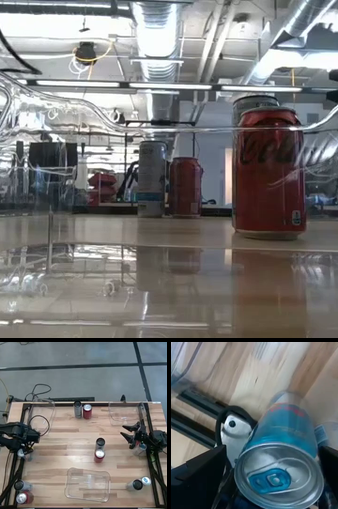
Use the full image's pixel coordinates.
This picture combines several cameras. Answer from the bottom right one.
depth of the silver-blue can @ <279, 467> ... 3 inches.
